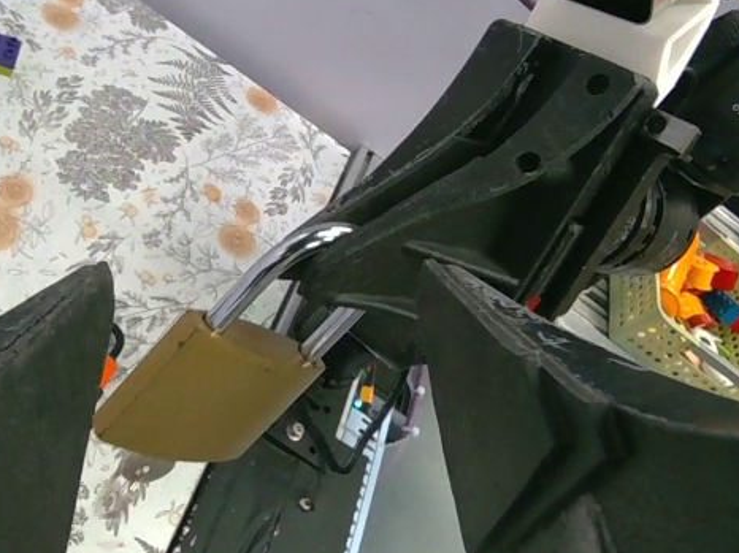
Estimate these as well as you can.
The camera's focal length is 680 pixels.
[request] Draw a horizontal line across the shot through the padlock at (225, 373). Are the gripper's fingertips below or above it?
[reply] above
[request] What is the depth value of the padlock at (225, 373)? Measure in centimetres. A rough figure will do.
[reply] 21 cm
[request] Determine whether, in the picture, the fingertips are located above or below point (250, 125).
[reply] below
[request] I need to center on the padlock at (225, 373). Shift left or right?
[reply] left
